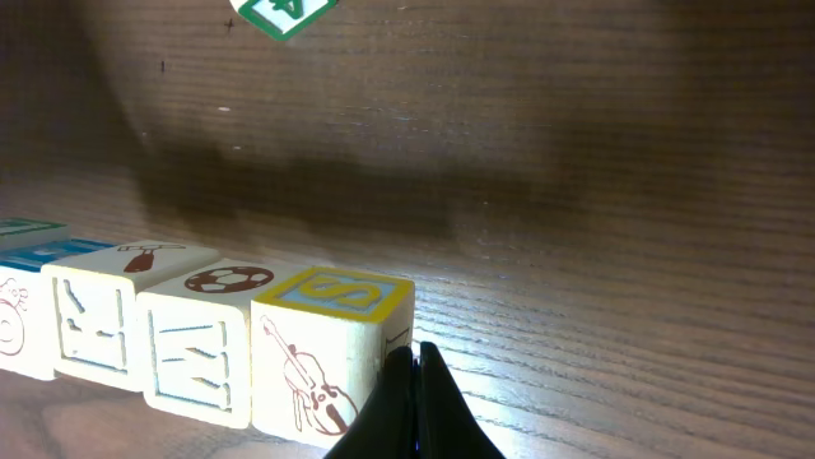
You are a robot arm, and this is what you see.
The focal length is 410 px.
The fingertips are sixty-three millimetres off the table.
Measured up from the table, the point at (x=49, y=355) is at seventy-one millimetres.
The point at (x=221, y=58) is zero millimetres above the table.
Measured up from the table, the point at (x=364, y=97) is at zero millimetres.
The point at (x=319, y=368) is seventy-eight millimetres above the table.
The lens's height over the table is one hundred fifty-three millimetres.
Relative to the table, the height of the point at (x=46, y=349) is seventy-two millimetres.
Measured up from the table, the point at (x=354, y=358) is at seventy-seven millimetres.
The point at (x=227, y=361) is seventy-six millimetres above the table.
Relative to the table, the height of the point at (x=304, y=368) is seventy-eight millimetres.
